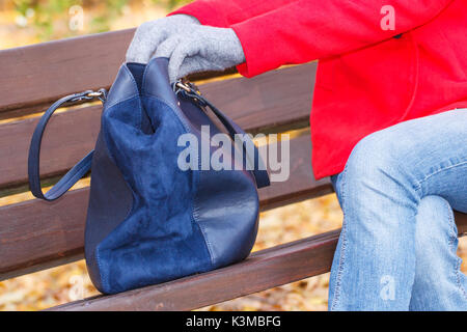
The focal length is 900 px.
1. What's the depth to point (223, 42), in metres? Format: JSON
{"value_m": 1.522}
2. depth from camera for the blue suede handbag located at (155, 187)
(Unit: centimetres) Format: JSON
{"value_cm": 150.3}
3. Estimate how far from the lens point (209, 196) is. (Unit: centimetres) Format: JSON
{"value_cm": 154.9}
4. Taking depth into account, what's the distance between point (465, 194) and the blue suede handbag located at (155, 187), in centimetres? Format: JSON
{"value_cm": 53.0}
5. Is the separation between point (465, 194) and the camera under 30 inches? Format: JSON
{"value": false}
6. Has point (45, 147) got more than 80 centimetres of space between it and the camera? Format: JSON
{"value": true}
